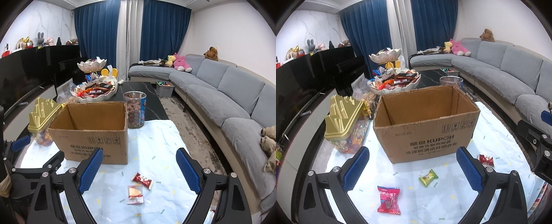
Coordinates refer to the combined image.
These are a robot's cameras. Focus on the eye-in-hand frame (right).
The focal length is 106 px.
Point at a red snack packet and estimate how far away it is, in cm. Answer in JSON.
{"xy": [388, 200], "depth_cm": 18.2}
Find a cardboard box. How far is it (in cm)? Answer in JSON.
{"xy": [424, 127], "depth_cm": 20.2}
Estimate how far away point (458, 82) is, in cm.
35.1
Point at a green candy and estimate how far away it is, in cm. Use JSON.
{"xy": [428, 177], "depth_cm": 23.3}
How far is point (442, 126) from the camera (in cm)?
20.4
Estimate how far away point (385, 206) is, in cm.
17.2
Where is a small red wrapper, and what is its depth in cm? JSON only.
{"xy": [485, 159], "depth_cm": 23.0}
